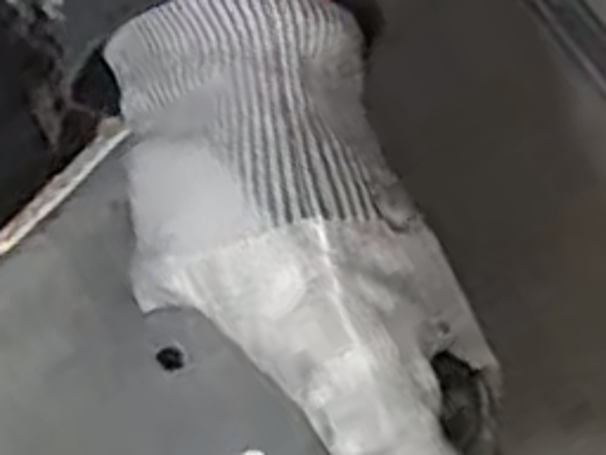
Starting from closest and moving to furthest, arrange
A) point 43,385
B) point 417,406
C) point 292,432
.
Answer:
point 417,406
point 292,432
point 43,385

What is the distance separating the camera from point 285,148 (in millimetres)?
297

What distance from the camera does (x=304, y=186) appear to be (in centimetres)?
29.4

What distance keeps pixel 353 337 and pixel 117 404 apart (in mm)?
109

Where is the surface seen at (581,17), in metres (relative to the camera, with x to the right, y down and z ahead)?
(0.079, -0.059, 0.405)

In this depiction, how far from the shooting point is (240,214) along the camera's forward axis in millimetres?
298

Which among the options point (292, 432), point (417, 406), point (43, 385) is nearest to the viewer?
point (417, 406)

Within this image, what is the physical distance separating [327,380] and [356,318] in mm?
13

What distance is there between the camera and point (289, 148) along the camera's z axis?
298 millimetres

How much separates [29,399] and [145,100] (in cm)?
9.7

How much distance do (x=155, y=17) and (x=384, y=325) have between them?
0.284ft

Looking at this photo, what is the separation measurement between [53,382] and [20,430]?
1.5cm

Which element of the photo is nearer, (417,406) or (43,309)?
(417,406)

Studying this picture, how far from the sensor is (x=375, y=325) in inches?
11.25

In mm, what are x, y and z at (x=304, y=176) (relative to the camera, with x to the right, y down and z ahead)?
(0, -11, 296)

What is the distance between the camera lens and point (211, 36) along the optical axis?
1.006 feet

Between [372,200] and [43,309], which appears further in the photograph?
[43,309]

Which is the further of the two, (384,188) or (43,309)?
(43,309)

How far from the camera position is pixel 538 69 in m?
0.405

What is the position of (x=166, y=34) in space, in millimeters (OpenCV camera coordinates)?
(-30, -43, 313)

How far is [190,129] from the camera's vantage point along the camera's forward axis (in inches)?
12.13

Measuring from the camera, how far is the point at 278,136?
11.76 inches

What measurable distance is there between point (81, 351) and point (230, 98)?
10.2 centimetres
